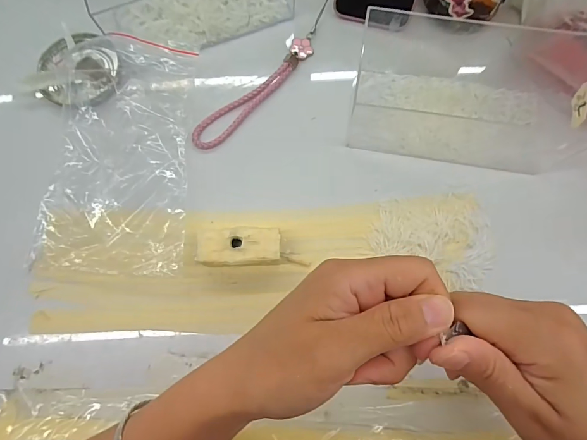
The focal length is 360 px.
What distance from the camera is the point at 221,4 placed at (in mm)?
362

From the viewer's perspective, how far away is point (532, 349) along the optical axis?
6.89 inches

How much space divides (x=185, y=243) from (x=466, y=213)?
0.782 feet

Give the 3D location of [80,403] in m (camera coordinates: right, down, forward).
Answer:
(-0.166, 0.143, 0.283)

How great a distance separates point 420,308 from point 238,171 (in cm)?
21.1

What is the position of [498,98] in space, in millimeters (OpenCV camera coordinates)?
(190, -113, 335)

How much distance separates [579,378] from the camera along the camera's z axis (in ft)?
0.55

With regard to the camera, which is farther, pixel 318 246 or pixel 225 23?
pixel 225 23

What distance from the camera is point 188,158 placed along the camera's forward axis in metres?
0.32

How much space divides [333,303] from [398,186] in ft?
0.60

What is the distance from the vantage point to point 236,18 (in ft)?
1.19

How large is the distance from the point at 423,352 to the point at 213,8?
1.177 feet

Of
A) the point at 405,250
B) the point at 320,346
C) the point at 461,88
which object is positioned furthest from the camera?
the point at 461,88

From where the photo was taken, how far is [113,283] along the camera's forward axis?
298 millimetres

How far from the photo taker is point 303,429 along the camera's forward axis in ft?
0.89

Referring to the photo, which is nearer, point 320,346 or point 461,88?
point 320,346

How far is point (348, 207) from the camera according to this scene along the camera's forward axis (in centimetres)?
32.5

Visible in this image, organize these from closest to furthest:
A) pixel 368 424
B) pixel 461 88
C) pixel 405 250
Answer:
pixel 368 424 → pixel 405 250 → pixel 461 88

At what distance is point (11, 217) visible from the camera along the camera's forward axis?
1.271 ft

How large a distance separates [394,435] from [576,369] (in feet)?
0.47

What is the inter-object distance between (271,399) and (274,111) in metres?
0.25

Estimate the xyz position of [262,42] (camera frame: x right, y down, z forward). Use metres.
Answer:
(-0.033, -0.185, 0.376)

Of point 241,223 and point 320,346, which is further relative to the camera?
point 241,223
